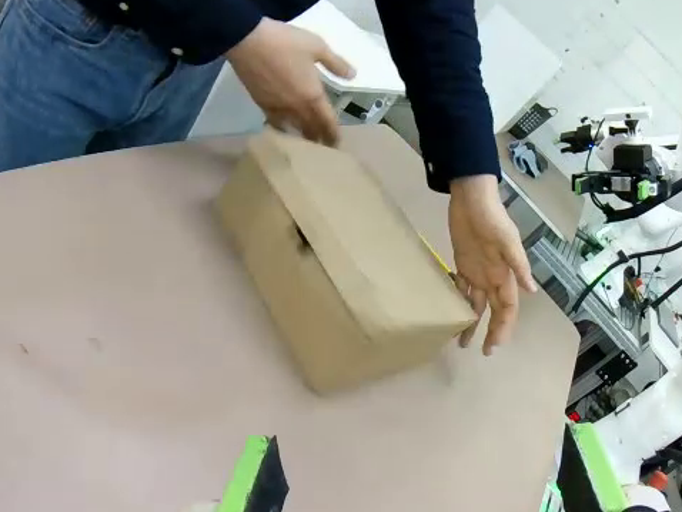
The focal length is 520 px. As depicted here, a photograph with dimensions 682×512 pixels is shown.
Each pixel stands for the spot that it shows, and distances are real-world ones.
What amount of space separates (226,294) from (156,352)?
4.08 inches

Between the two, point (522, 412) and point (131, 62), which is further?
point (522, 412)

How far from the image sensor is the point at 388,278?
18.13 inches

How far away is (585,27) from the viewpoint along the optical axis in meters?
2.773

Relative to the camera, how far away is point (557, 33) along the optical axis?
2.871m

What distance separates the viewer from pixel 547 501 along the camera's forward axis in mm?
751

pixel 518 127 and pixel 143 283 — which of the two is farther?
pixel 518 127

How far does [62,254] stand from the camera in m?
0.382

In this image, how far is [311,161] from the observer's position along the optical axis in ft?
1.706

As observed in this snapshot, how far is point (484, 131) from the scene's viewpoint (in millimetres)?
556

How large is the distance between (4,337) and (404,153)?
2.701 ft

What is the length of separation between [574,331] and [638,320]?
1223mm

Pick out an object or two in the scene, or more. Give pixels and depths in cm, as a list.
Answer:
- box [341, 268]: 43.8 cm

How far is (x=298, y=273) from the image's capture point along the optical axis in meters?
0.459

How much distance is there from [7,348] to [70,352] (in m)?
0.048

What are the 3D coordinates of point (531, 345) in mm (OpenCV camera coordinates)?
(302, 142, 777)

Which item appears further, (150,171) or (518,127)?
(518,127)

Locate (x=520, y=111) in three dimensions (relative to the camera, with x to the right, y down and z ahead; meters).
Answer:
(0.765, -0.633, 2.096)
